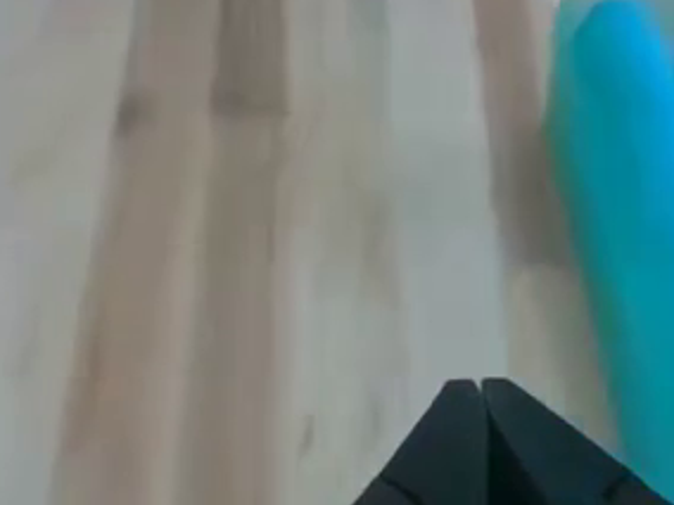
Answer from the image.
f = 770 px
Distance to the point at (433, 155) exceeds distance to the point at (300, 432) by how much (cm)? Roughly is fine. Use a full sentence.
The point at (433, 155) is more remote from the camera than the point at (300, 432) by 7cm.
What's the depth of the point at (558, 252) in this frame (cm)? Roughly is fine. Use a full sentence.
Seen from the camera, the point at (558, 252) lies at a depth of 34cm.
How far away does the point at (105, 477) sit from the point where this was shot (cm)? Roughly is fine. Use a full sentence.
In this image, the depth of the point at (105, 477) is roughly 30cm.
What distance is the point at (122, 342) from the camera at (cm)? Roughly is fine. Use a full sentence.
The distance from the camera to the point at (122, 342) is 32cm.
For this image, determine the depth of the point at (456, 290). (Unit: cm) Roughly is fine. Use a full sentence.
From where the picture was taken, the point at (456, 290) is about 33cm away.
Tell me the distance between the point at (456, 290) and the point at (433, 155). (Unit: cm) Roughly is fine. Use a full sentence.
The estimated distance from the point at (433, 155) to the point at (456, 290) is 7cm.
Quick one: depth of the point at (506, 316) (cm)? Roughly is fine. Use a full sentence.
From the lens, the point at (506, 316) is about 33cm away.
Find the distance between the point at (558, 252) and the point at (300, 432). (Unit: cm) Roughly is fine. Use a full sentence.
The distance from the point at (558, 252) to the point at (300, 432) is 14cm.
